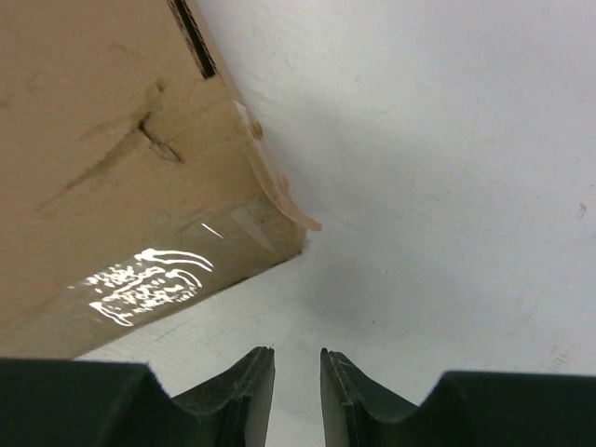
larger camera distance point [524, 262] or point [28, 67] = point [524, 262]
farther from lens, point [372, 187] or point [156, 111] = point [372, 187]
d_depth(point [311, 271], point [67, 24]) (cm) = 5.4
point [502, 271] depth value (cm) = 19.8
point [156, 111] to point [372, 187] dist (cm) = 10.1
